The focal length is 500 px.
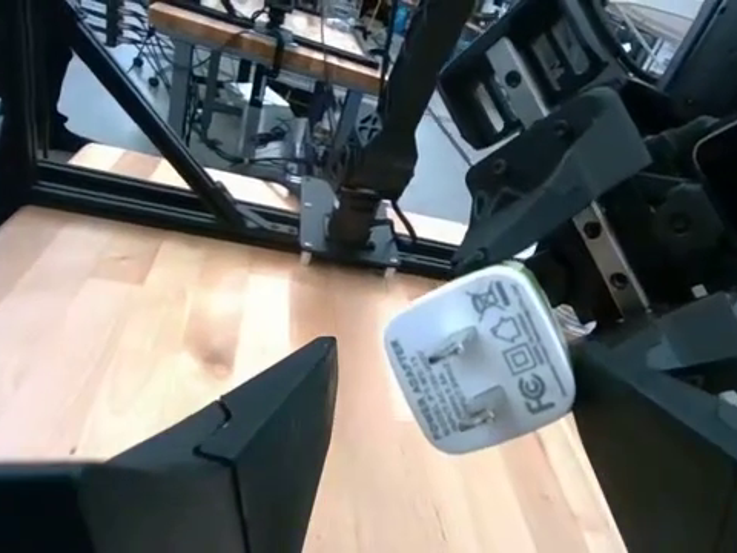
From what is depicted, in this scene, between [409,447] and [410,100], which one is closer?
[409,447]

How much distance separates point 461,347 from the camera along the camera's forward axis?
9.5 cm

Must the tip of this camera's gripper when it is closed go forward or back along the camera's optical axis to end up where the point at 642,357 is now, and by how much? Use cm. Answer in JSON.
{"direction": "forward", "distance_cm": 2.1}

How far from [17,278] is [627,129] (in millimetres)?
500

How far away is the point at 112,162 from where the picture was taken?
680 mm

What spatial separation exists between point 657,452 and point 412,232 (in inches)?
24.98

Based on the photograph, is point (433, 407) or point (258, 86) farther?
point (258, 86)

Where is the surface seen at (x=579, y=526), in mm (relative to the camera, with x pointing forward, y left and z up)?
(394, -173, -204)

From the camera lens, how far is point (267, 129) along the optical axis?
286.6 centimetres

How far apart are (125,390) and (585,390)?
379 mm

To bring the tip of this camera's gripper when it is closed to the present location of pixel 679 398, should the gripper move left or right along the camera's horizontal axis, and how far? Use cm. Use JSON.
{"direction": "right", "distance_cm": 2.7}

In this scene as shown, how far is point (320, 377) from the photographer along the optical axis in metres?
0.092

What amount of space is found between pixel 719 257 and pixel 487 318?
0.117 meters

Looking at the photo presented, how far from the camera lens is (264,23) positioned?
1741mm

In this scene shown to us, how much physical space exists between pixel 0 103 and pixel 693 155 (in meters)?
0.577

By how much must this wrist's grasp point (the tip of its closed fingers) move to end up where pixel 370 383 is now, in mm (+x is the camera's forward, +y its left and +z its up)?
(360, 17, -82)

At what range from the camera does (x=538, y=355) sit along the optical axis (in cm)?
9.3

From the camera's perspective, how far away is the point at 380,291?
602 millimetres

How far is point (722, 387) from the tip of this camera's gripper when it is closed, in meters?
0.095

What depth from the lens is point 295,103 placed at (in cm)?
316.8

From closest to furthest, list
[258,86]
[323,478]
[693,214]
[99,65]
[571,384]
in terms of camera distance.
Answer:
1. [571,384]
2. [693,214]
3. [323,478]
4. [99,65]
5. [258,86]

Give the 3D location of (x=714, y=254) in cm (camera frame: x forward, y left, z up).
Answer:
(15.9, -11.8, 0.8)

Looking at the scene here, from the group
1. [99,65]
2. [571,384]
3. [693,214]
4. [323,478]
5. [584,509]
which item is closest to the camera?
[571,384]

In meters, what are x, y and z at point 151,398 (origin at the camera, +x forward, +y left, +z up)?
(0.392, 0.163, -0.092)

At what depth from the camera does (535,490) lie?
16.25 inches

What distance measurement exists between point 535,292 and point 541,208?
4.5 cm

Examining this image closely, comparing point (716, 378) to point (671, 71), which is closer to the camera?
point (716, 378)
